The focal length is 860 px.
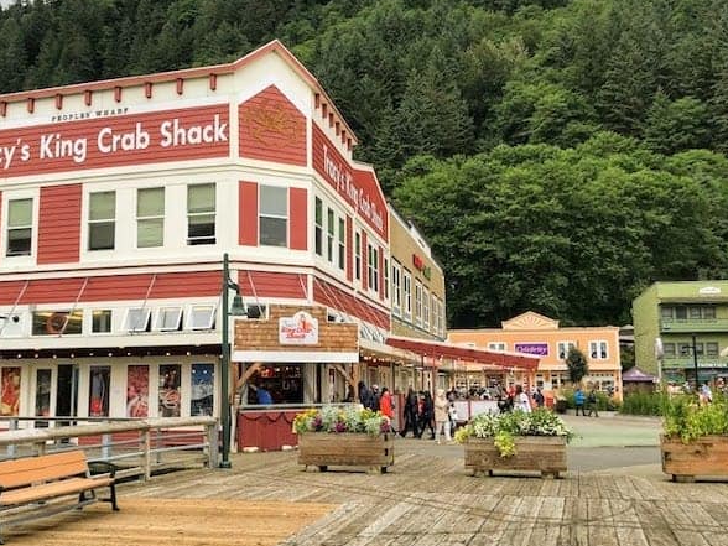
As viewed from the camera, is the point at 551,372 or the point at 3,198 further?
the point at 551,372

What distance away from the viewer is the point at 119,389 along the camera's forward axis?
851 inches

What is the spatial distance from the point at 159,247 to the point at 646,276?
215 ft

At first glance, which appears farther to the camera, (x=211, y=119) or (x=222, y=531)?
(x=211, y=119)

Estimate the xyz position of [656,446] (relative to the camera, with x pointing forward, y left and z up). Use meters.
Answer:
(21.90, -7.28, -4.31)

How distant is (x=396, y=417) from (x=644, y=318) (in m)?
52.4

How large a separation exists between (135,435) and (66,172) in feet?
24.2

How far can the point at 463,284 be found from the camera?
75502mm

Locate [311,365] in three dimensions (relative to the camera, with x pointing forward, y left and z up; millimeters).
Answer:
(22109, 1352, -2381)

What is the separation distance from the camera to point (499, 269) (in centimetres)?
7474

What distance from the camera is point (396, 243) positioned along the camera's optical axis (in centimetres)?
3571

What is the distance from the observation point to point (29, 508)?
930 cm

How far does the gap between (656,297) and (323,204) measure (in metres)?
52.6

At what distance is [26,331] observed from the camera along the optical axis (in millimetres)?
22313

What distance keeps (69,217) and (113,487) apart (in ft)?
48.2

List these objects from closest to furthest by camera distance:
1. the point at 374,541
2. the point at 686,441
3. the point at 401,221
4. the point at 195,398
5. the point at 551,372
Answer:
1. the point at 374,541
2. the point at 686,441
3. the point at 195,398
4. the point at 401,221
5. the point at 551,372

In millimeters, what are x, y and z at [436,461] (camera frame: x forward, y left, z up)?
(16575, -1377, -3588)

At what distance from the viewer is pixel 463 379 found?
203ft

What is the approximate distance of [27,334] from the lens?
22.3 m

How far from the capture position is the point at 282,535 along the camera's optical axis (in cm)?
823

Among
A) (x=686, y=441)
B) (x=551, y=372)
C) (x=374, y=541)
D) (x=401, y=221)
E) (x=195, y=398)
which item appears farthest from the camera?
(x=551, y=372)

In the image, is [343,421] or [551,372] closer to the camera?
[343,421]

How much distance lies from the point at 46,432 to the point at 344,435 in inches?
213
